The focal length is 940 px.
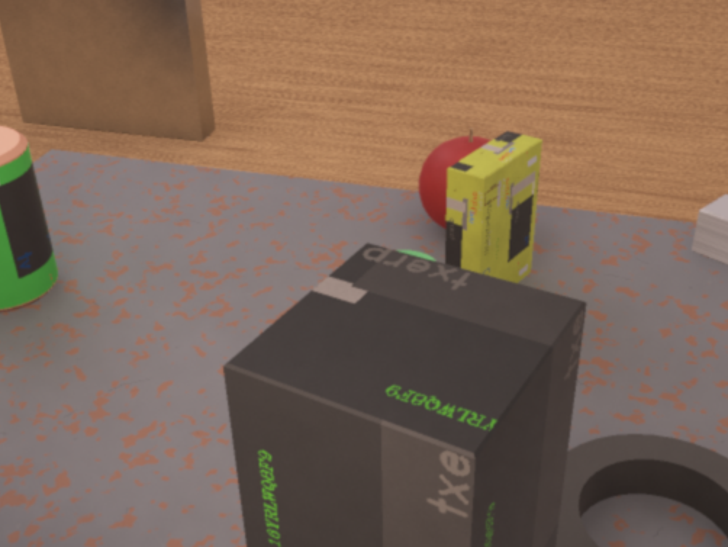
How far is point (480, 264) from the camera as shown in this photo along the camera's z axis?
1.968ft

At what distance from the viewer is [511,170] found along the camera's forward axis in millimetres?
593

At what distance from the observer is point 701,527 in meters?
0.460

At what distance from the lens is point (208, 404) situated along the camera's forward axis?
0.550 m

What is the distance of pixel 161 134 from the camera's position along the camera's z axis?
2681mm

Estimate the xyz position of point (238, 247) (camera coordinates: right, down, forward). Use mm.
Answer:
(-95, -20, 710)

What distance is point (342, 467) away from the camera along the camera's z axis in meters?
0.230

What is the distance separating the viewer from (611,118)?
2728mm

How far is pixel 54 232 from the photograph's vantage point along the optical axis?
73.7 centimetres

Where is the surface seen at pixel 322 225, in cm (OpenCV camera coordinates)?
(-3.3, -3.7, 73.6)

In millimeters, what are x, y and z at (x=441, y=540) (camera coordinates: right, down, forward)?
(19, 64, 223)

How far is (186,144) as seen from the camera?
2644 mm
